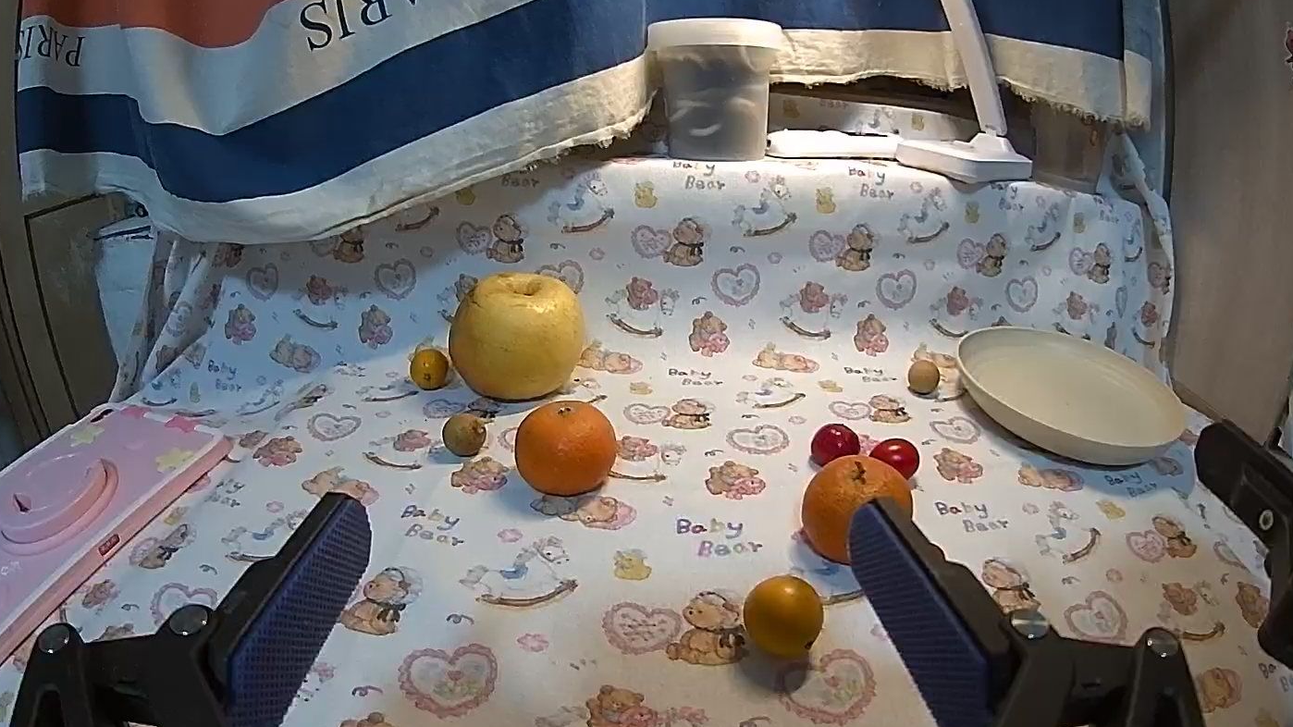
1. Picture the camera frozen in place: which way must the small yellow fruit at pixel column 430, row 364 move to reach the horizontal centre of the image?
Right
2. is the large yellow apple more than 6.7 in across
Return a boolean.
False
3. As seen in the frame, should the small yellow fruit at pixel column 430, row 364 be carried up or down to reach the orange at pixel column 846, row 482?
Down
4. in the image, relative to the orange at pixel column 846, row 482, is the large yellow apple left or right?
Left
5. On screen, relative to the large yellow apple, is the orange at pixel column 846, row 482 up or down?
Down
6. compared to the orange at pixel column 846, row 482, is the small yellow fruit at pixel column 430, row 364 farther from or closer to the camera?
Farther
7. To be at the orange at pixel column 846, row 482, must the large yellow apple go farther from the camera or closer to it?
Closer
